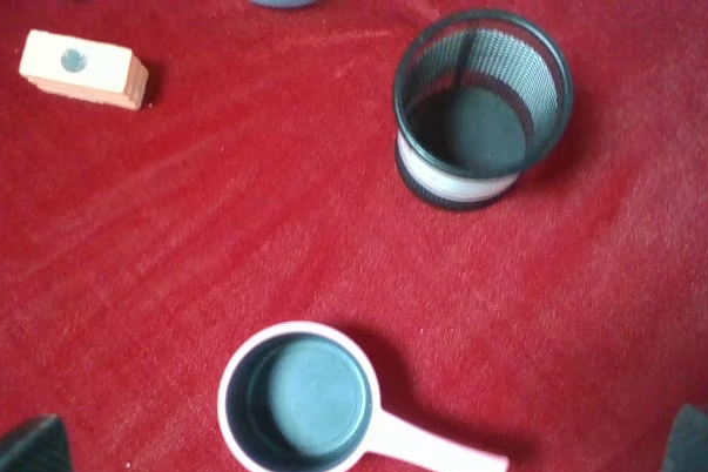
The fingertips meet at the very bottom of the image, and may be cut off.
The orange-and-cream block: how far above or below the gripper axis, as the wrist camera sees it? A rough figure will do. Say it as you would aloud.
up twenty-eight millimetres
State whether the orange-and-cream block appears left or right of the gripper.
left
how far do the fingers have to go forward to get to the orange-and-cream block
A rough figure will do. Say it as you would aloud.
three hundred forty-six millimetres
